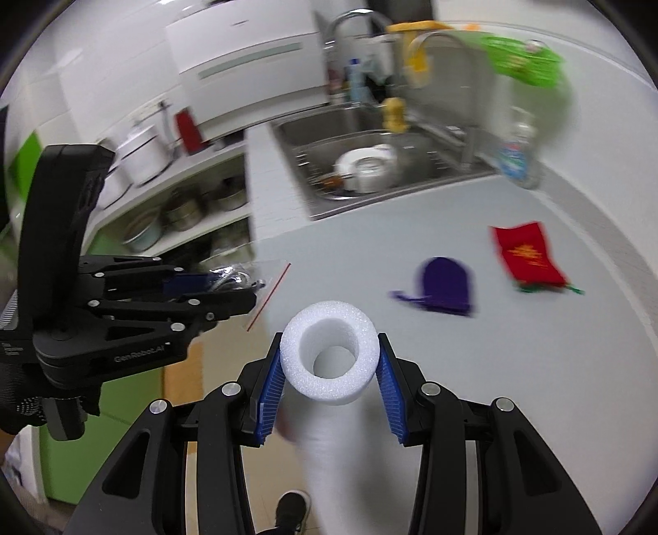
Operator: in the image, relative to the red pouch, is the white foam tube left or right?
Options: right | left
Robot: left
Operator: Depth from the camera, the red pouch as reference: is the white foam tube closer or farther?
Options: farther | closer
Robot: closer
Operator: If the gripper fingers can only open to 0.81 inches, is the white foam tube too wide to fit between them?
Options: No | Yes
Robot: Yes
